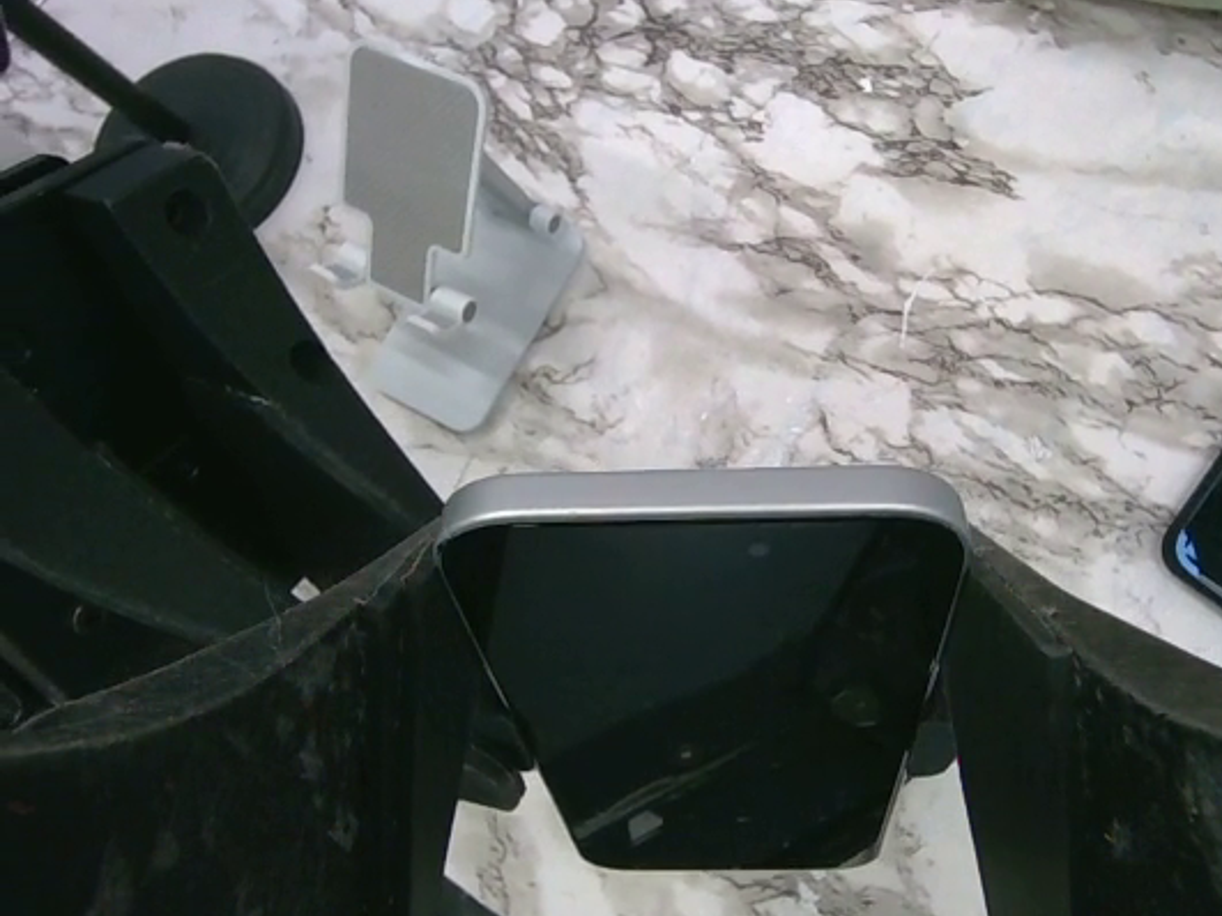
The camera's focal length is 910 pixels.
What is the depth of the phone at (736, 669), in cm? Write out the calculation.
True size ≈ 6.9 cm
Opposite edges: (493, 674), (937, 666)
Size in the image = √((937 − 493)² + (674 − 666)²) = 444 px
Depth = focal length × true size ÷ size in the image = 910 × 6.9 ÷ 444 = 14.1 cm
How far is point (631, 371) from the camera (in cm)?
41.2
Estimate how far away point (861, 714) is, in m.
0.149
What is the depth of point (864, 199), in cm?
41.8
